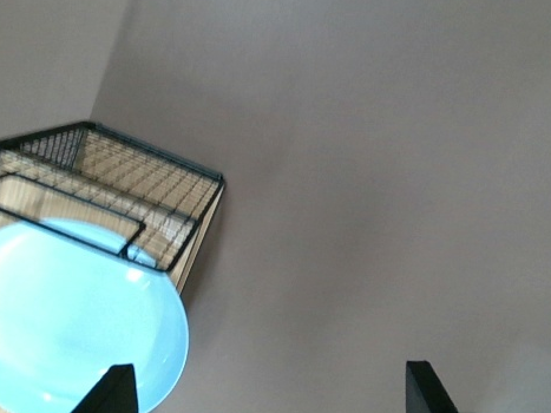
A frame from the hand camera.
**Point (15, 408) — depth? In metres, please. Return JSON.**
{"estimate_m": 0.371}

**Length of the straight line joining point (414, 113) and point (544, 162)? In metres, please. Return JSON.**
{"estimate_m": 0.159}

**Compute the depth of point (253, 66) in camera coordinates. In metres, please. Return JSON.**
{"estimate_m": 0.465}

